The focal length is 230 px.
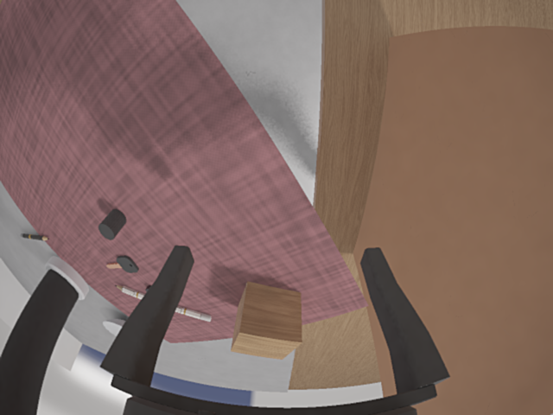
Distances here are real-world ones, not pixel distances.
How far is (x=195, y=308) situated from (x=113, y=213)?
15.9 centimetres

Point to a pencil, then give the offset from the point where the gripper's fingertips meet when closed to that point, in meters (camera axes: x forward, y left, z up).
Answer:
(180, 309), offset (0.137, 0.124, -0.103)

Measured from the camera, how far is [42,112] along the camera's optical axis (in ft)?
0.390

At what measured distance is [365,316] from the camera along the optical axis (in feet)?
5.008

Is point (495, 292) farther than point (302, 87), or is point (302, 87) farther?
point (495, 292)

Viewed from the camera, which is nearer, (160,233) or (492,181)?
(160,233)

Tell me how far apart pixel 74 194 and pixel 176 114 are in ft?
0.500

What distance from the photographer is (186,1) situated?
88 mm

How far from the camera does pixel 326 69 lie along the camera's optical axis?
0.665 metres

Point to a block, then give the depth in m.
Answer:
[268,322], 0.189 m

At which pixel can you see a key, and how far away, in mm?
(124, 264), 217 mm

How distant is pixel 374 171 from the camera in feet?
2.810

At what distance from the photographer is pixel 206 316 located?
263 mm

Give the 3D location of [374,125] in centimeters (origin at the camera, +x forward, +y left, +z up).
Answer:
(76.5, -36.4, 30.3)

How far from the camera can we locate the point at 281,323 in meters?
0.191

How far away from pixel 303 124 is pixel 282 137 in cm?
1.5

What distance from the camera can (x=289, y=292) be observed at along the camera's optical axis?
223 mm

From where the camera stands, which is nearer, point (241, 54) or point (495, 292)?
point (241, 54)

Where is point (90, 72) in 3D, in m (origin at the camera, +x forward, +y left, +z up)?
(0.107, 0.135, 0.098)

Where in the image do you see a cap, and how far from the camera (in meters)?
[112, 224], 0.164 meters

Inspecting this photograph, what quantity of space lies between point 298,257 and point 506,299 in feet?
1.169
